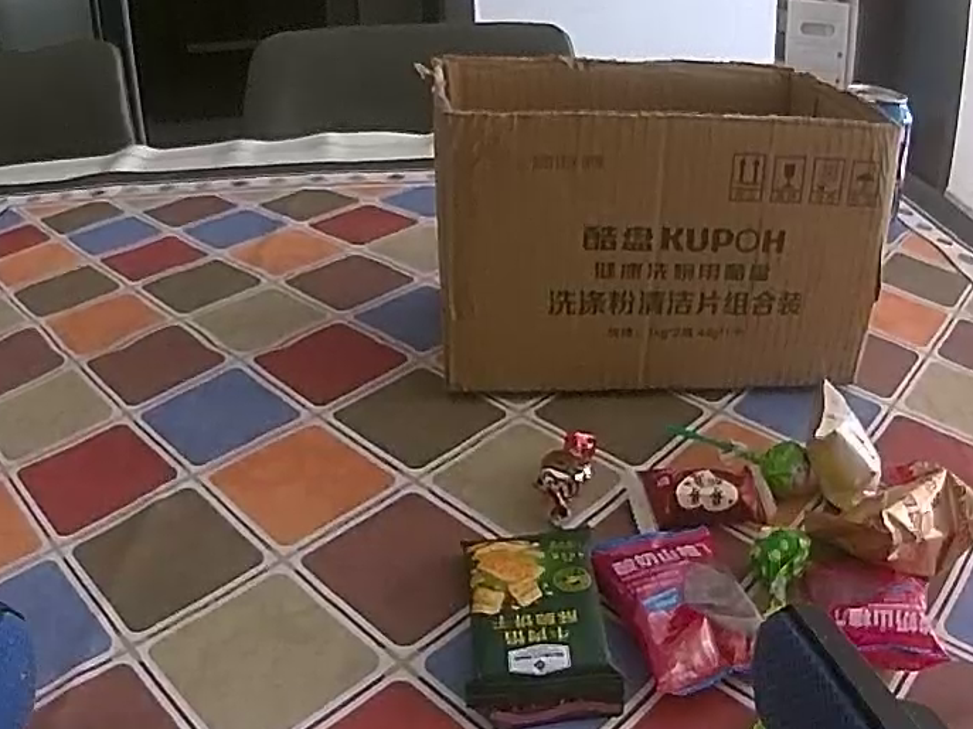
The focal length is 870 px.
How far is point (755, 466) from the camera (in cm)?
36.8
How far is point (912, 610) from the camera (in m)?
0.262
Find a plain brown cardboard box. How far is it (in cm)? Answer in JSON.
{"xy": [643, 225], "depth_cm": 39.7}
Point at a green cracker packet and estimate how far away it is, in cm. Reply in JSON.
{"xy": [541, 634], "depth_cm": 28.6}
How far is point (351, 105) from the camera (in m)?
0.931
